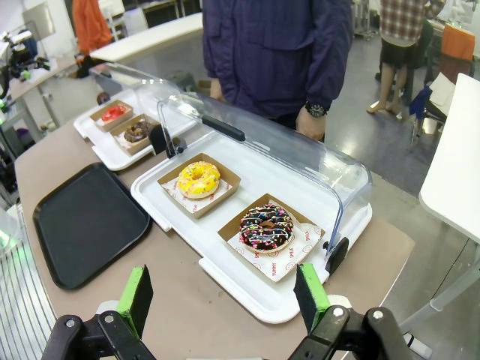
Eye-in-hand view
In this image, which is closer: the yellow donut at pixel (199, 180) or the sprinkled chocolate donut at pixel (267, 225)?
The sprinkled chocolate donut is closer.
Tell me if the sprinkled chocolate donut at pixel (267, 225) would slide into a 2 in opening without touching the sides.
no
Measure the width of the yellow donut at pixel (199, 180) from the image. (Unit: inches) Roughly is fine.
The yellow donut at pixel (199, 180): about 3 in.
